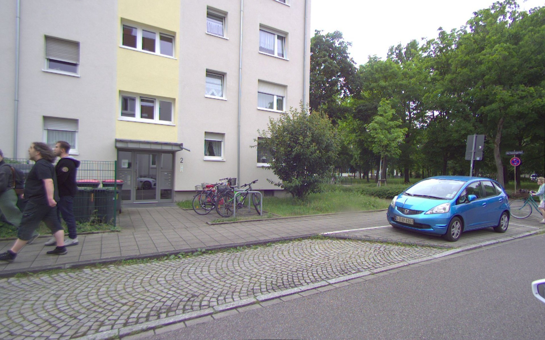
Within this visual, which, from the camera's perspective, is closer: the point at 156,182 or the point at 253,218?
the point at 253,218

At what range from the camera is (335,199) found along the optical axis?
10826mm

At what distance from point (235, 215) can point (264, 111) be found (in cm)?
726

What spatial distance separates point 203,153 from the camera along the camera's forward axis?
13.1 metres

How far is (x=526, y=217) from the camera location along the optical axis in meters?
10.4

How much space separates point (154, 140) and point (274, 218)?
21.0 ft

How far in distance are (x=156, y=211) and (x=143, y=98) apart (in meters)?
6.60

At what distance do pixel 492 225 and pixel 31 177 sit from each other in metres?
10.8

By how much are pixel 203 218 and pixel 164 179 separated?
4314 mm

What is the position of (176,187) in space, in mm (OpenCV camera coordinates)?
(-4214, 627, 12020)

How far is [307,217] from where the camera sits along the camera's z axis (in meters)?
8.77

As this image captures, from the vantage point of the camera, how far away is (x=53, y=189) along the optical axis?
4495mm

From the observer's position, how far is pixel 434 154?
1121 inches

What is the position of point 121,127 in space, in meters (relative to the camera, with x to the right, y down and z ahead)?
(-5.97, -1.68, 10.91)

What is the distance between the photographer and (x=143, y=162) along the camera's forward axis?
13.6 meters

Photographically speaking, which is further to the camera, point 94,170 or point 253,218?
point 94,170

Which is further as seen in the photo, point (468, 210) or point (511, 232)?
point (511, 232)

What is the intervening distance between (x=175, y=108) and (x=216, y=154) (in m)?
2.66

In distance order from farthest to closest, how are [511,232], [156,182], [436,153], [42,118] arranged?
[436,153] > [156,182] > [42,118] > [511,232]

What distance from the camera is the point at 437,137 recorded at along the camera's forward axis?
2704 cm

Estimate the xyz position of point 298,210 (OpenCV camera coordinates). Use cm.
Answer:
(79, 123, 937)

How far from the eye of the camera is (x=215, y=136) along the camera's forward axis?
1306cm

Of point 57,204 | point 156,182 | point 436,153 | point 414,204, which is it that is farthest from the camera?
point 436,153
